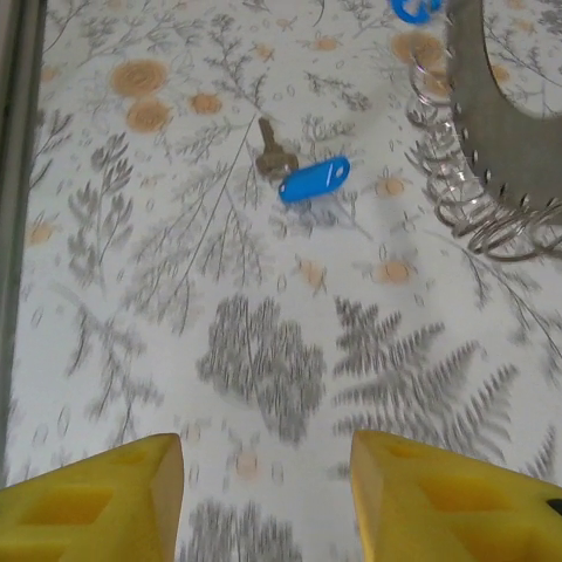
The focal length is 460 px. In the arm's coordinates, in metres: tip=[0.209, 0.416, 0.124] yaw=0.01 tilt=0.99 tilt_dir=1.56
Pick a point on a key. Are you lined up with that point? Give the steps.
Key: pixel (275, 163)
Spot straight below the gripper: (260, 506)
Error right in the picture ≈ 0.011 m
Error up in the picture ≈ 0.186 m
Picture right, in the arm's axes = (cos(yaw), sin(yaw)) = (cos(0.01), sin(0.01)) = (1.000, 0.010)
Picture up, in the arm's axes = (-sin(yaw), cos(yaw)) = (-0.010, 1.000)
Move = error right × picture right + error up × picture up = 0.011 × (1.000, 0.010) + 0.186 × (-0.010, 1.000) = (0.009, 0.186) m
Target = tip + move = (0.209, 0.416) + (0.009, 0.186) = (0.218, 0.602) m
Length of the move = √(0.009² + 0.186²) = 0.186 m
Lined up (within 0.02 m)? 0.186 ≥ 0.02, so no
